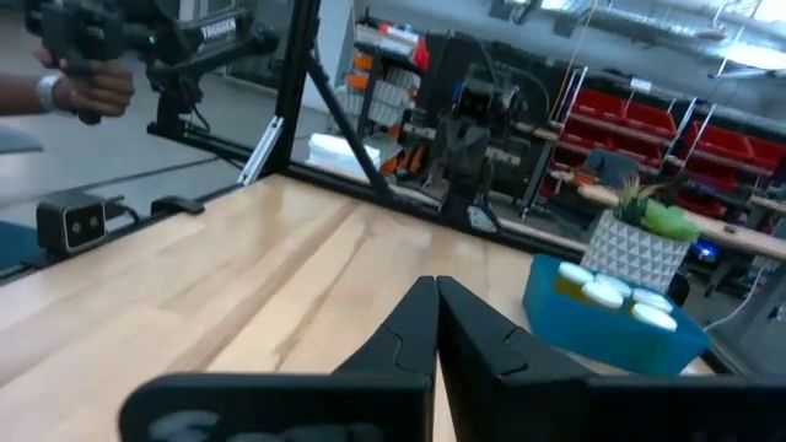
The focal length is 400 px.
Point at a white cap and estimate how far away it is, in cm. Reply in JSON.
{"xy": [653, 317], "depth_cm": 44.0}
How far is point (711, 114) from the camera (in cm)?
379.2
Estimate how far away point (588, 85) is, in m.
3.755
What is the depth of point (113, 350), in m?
0.286
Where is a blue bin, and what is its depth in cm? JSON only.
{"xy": [596, 332], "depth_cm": 43.6}
